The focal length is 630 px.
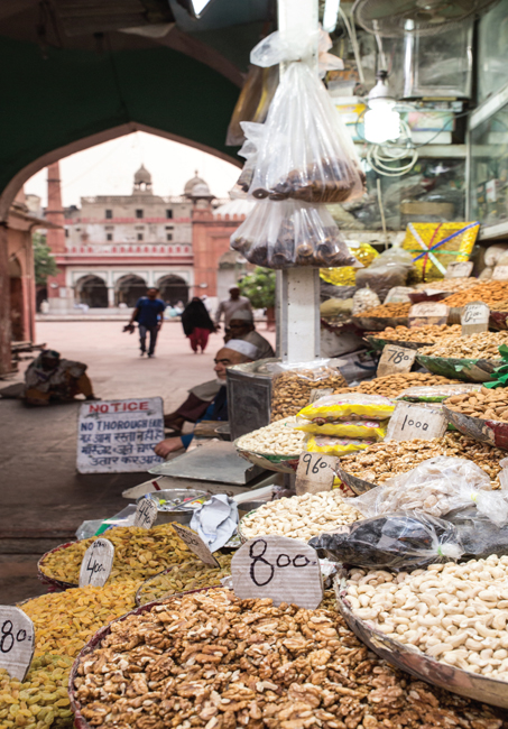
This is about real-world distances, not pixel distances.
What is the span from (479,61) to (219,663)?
4.95 metres

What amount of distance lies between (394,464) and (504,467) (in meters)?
0.28

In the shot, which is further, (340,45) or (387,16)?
(340,45)

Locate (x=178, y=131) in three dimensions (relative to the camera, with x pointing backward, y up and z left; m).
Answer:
(-7.82, 2.87, 0.93)

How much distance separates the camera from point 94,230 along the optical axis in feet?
140

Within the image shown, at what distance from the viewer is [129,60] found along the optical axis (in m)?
7.39

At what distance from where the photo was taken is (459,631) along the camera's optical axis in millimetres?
967

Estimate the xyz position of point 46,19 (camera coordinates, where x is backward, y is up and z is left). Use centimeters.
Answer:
(-564, 307, 185)

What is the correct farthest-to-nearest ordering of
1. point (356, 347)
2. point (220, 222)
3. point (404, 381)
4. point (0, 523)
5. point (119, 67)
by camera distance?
point (220, 222) > point (119, 67) > point (356, 347) > point (0, 523) > point (404, 381)

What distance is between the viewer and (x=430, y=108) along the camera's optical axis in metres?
4.81

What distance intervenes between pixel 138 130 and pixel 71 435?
449 centimetres

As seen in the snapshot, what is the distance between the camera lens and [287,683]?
1015 millimetres

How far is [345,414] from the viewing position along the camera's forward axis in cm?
201

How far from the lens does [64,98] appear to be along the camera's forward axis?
309 inches

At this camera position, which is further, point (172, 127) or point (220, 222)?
point (220, 222)

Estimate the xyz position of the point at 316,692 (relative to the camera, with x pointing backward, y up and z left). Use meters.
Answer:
(-0.98, -0.51, -0.10)

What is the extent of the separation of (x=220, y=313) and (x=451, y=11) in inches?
296

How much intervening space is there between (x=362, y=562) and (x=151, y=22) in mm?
5108

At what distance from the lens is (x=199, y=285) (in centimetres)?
3362

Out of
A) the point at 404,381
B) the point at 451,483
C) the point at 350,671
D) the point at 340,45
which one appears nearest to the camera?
the point at 350,671

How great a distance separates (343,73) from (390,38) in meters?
0.43

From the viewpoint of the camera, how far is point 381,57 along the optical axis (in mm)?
4844

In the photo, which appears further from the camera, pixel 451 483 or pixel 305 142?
pixel 305 142
